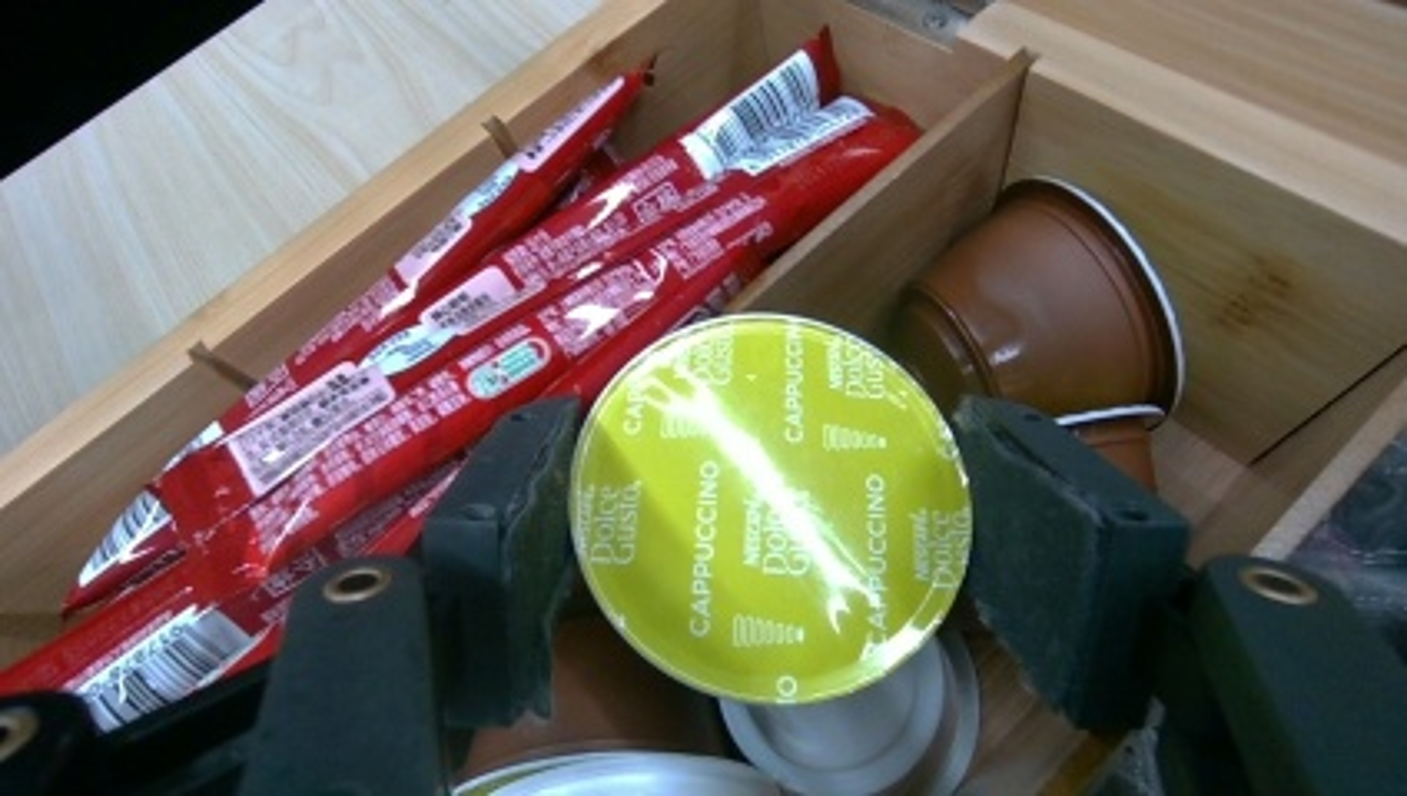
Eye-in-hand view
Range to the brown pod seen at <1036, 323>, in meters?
0.119 m
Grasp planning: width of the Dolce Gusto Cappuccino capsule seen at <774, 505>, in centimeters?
4.7 cm
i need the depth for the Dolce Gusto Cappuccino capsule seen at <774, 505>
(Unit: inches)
3.3 in
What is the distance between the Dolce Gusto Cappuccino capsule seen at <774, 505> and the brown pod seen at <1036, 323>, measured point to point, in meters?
0.063 m
